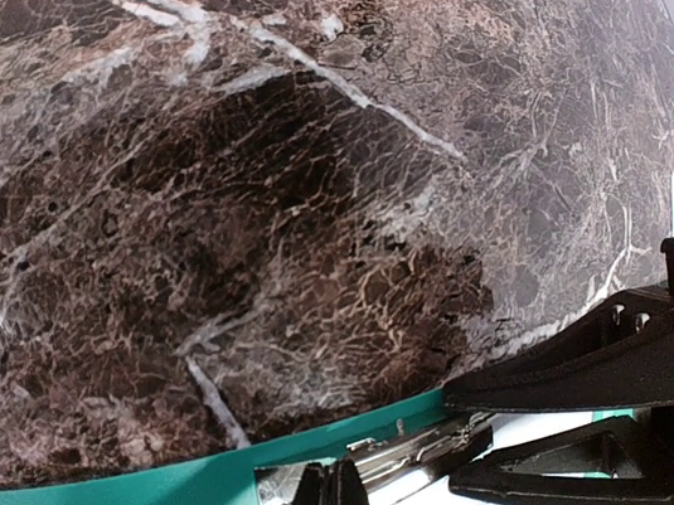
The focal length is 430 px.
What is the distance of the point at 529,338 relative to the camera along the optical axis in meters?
0.158

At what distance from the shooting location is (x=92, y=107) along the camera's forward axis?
0.083 metres

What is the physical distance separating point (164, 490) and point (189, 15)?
0.117 meters

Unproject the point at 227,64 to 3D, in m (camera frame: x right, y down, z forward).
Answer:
(-0.027, -0.047, 0.100)

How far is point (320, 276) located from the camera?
0.112m

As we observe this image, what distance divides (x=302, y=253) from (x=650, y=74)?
34.9 cm

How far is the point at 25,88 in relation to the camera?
0.244 ft

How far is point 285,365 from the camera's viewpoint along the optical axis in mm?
106

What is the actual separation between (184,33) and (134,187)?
41mm

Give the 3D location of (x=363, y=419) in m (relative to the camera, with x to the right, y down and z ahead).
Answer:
(0.008, 0.047, 0.116)

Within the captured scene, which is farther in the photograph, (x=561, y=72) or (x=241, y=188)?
(x=561, y=72)

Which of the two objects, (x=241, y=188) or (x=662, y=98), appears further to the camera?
(x=662, y=98)

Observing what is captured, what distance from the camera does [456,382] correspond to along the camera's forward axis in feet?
0.404

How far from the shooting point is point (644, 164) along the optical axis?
240mm

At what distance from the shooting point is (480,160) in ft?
0.477

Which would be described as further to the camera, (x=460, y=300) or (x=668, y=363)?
(x=460, y=300)

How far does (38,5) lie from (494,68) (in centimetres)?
15.6

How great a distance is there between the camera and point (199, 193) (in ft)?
0.315

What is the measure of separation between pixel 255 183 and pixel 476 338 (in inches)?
3.58

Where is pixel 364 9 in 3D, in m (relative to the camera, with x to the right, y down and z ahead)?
(0.009, -0.077, 0.122)

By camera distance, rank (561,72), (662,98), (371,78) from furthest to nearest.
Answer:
(662,98) → (561,72) → (371,78)

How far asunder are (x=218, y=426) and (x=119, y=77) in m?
0.086

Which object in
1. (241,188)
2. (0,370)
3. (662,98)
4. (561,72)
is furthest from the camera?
(662,98)
